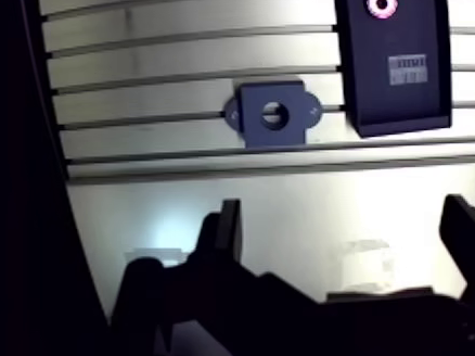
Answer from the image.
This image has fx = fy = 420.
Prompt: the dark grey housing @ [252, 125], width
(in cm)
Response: Just about 8.0 cm.

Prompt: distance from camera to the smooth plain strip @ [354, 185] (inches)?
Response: Maybe 21.3 in.

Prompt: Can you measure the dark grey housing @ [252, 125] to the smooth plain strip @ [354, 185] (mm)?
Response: 158 mm or so.

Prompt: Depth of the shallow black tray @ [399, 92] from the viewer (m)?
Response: I'd estimate 0.501 m.

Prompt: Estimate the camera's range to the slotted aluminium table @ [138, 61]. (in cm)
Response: Roughly 48.8 cm from the viewpoint.

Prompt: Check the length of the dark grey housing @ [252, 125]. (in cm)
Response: Roughly 12.2 cm.

